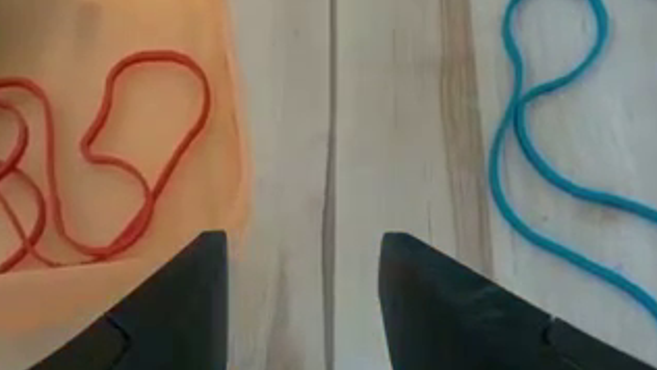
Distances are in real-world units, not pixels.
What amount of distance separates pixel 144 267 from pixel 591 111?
0.140 m

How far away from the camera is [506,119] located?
20.9 cm

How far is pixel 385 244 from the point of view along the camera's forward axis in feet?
0.352

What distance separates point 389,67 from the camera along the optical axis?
0.214 metres

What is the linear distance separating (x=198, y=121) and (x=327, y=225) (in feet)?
0.163

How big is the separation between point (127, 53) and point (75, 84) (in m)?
0.019

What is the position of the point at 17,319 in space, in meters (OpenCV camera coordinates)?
(-0.085, 0.037, 0.177)

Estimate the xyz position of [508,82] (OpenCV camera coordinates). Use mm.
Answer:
(55, -32, 215)

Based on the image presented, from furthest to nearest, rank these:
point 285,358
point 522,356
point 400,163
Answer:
point 400,163
point 285,358
point 522,356

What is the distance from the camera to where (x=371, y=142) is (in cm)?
20.5

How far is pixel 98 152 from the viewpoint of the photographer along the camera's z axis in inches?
7.74

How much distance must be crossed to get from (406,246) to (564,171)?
0.118 metres

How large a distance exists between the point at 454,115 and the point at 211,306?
0.470ft

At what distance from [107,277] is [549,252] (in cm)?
12.1

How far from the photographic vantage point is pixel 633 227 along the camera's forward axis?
0.656ft

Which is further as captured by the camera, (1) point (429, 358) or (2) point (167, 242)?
(2) point (167, 242)

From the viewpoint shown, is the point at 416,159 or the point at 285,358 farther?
the point at 416,159

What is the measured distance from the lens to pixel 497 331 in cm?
7.5

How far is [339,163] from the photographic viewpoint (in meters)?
0.201

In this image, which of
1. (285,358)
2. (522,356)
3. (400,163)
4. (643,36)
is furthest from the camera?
(643,36)

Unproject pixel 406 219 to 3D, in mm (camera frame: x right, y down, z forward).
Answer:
(21, 9, 197)

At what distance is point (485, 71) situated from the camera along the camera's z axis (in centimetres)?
21.5

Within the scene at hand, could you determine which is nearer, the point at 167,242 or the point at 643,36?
the point at 167,242
